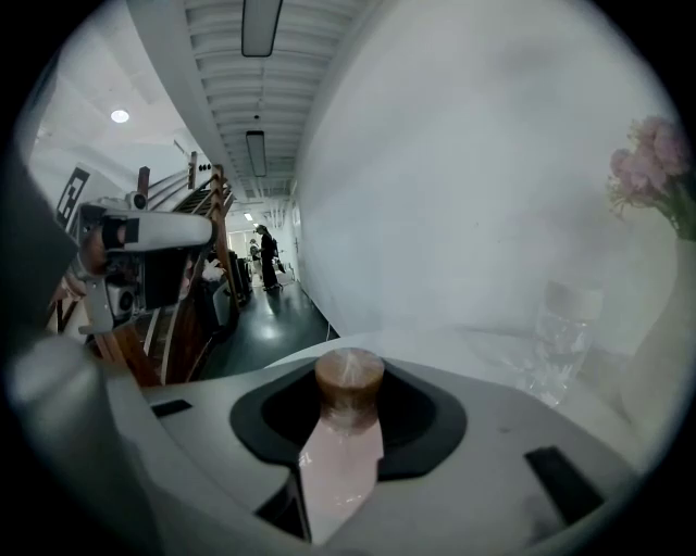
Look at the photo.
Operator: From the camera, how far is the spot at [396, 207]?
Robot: 0.59 m.
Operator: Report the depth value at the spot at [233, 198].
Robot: 3.31 m.
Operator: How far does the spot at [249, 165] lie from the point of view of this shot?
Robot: 2.54 m.
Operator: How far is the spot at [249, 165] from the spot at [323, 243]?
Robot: 2.64 m.
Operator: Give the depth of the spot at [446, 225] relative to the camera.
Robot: 0.41 m.
